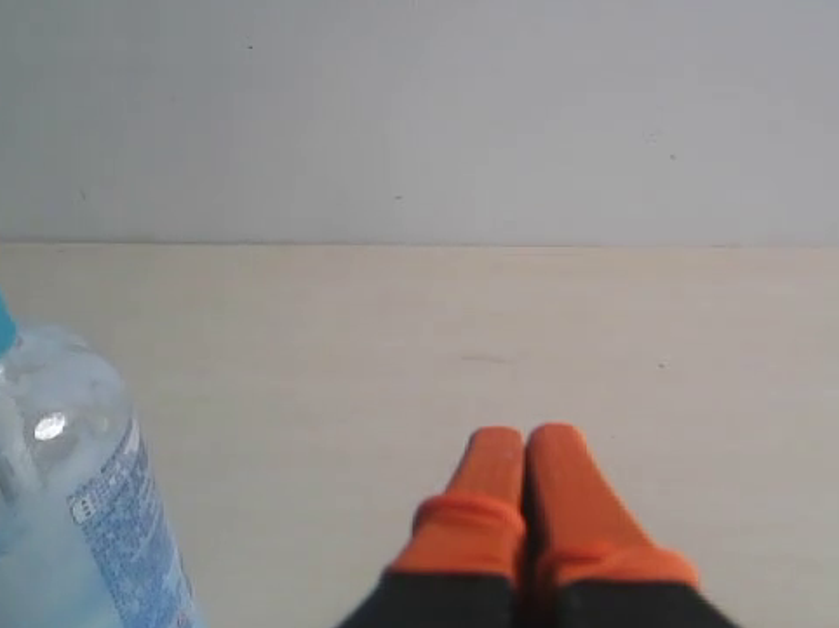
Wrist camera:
lateral offset of the bottle from the gripper fingers? Report lengths in centimeters. Number only. Count right as positive.

-15.5

By how much should the gripper move forward to bring its tips level with the bottle? Report lengths in centimeters. Number only.

14.5

